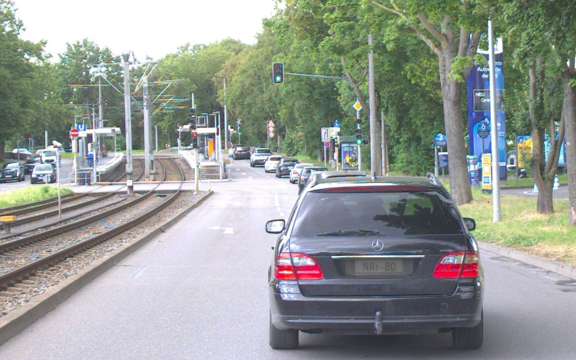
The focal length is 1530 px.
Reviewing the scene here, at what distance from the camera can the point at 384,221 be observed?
11624 millimetres

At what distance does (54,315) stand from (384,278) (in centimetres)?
517

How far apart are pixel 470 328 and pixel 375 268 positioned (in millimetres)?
843

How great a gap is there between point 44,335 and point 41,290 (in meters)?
4.84

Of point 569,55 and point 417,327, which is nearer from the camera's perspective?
point 417,327

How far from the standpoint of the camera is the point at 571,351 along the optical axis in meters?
12.9

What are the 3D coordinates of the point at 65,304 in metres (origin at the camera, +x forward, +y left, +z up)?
(16.64, 2.42, -1.35)

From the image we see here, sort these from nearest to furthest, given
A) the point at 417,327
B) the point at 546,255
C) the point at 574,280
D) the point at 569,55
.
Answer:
the point at 417,327
the point at 574,280
the point at 546,255
the point at 569,55

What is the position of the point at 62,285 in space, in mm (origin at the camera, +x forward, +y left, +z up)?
(19357, 2852, -1322)

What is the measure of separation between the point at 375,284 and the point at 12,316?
5.08m

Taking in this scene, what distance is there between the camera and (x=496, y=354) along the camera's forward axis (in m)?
12.5

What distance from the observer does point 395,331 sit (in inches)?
453

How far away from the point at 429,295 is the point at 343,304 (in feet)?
2.18

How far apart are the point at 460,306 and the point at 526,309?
5.40 metres

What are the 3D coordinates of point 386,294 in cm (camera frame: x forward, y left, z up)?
(1161, -75, -86)

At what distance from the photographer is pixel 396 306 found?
11.6 m

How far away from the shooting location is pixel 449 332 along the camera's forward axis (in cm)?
1158

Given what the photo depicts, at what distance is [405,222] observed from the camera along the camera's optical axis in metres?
11.7

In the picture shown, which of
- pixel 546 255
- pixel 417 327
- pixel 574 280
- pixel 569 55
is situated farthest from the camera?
pixel 569 55

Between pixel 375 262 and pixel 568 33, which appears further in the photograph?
pixel 568 33

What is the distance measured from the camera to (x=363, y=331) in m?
11.4

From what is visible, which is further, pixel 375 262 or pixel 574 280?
pixel 574 280

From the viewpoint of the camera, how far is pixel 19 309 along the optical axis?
624 inches
